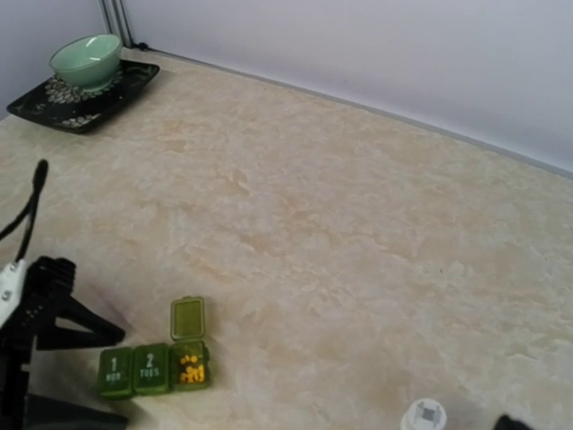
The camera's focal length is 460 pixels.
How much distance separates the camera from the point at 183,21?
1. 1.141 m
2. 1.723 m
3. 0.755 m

3

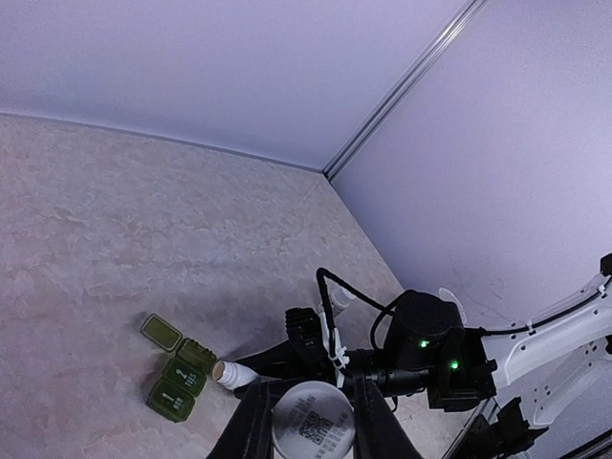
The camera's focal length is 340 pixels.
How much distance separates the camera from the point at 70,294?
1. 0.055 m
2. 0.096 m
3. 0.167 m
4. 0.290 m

4

